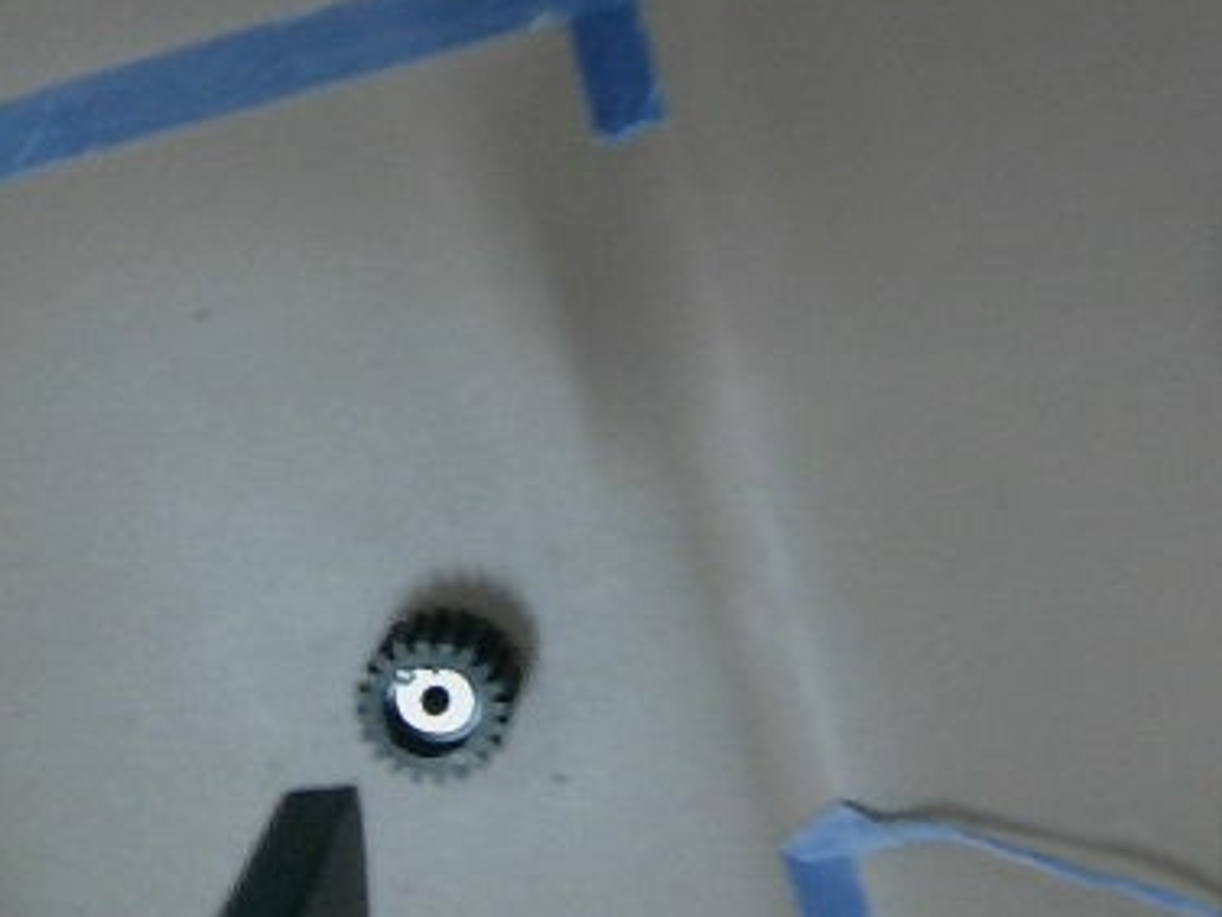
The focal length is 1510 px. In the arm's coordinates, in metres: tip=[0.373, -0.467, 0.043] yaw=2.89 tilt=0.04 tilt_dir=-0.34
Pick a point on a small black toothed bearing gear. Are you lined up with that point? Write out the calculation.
Small black toothed bearing gear: at (443, 681)
Where the gripper would land: (777, 647)
Gap right in the image ≈ -0.047 m
Gap up in the image ≈ -0.004 m
Image right, in the arm's axes = (cos(yaw), sin(yaw)) = (cos(2.89), sin(2.89)) = (-0.969, 0.249)
Image up, in the arm's axes = (-sin(yaw), cos(yaw)) = (-0.249, -0.969)
Move = gap right · image right + gap up · image up = -0.047 · (-0.969, 0.249) + (-0.004) · (-0.249, -0.969) = (0.047, -0.008) m
New position = tip + move = (0.373, -0.467) + (0.047, -0.008) = (0.420, -0.475) m
Distance to move = √(0.047² + (-0.008)²) = 0.048 m
Lined up (within 0.02 m)? 0.048 ≥ 0.02, so no
